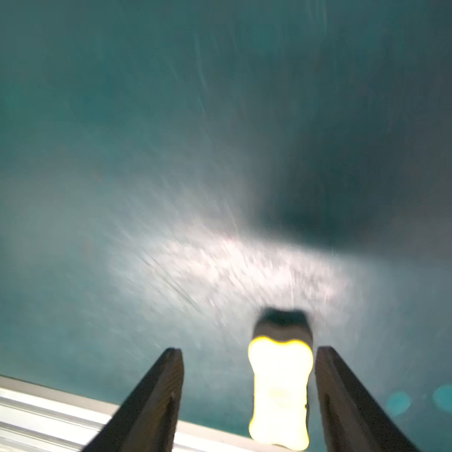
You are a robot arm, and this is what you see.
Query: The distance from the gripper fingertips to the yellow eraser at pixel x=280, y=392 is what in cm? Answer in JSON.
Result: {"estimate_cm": 8}
